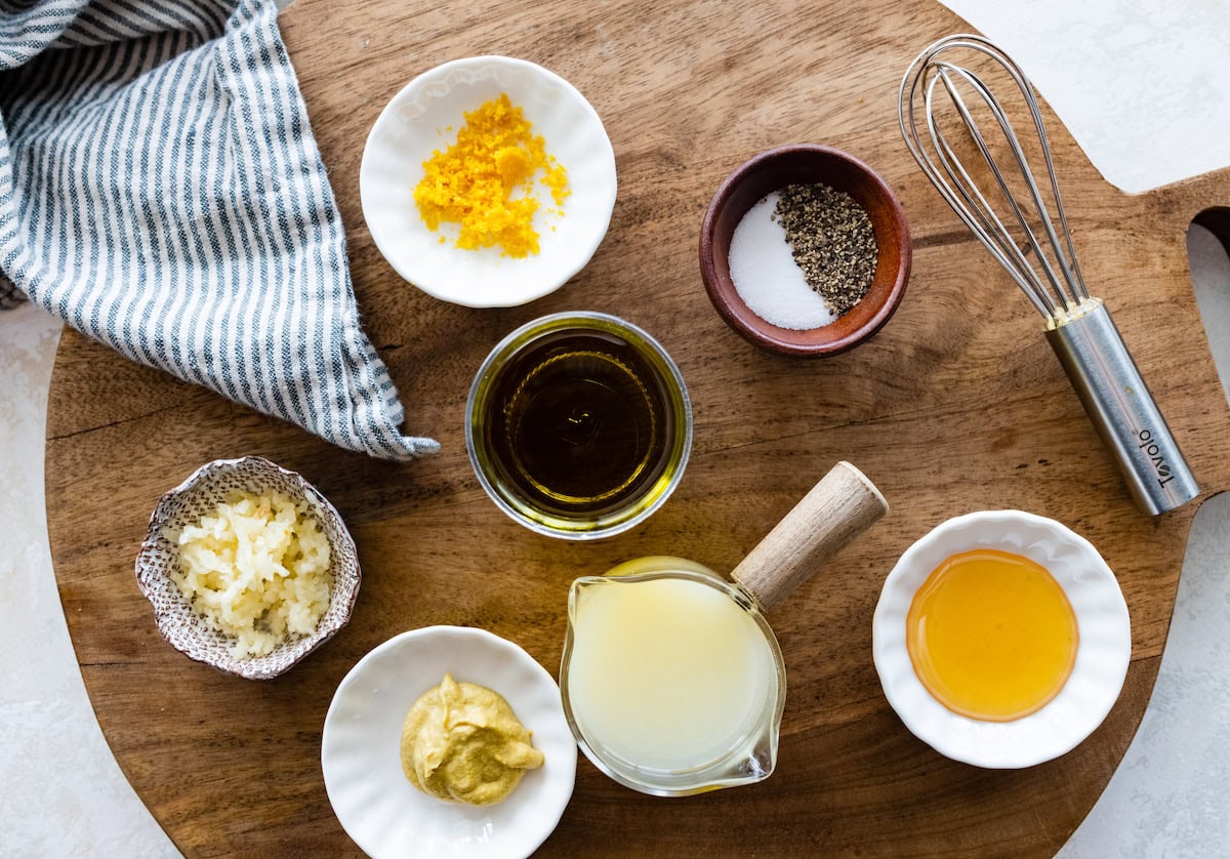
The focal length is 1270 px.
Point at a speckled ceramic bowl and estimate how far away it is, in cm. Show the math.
Position in the image: (191, 514)
Edges: (161, 498), (326, 639)
Span in pixels = sqrt((326 - 161)^2 + (639 - 498)^2) = 217 px
Physical span ≈ 6.5 cm
Distance from the camera = focal length * physical span / span in pixels = 1270 * 6.5 / 217 = 38.0 cm
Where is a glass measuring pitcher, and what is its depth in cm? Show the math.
Position in the image: (697, 652)
Edges: (595, 763), (860, 473)
Span in pixels = sqrt((860 - 595)^2 + (763 - 473)^2) = 393 px
Physical span ≈ 10.9 cm
Distance from the camera = focal length * physical span / span in pixels = 1270 * 10.9 / 393 = 35.2 cm
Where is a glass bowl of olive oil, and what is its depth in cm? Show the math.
Position in the image: (579, 424)
Edges: (542, 317), (616, 533)
Span in pixels = sqrt((616 - 542)^2 + (533 - 317)^2) = 228 px
Physical span ≈ 6.9 cm
Distance from the camera = focal length * physical span / span in pixels = 1270 * 6.9 / 228 = 38.4 cm
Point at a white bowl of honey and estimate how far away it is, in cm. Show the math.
Position in the image: (1002, 639)
Edges: (918, 540), (1083, 737)
Span in pixels = sqrt((1083 - 918)^2 + (737 - 540)^2) = 257 px
Physical span ≈ 7.8 cm
Distance from the camera = focal length * physical span / span in pixels = 1270 * 7.8 / 257 = 38.5 cm
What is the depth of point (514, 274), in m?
0.387
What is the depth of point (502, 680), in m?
0.386
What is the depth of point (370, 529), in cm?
39.7
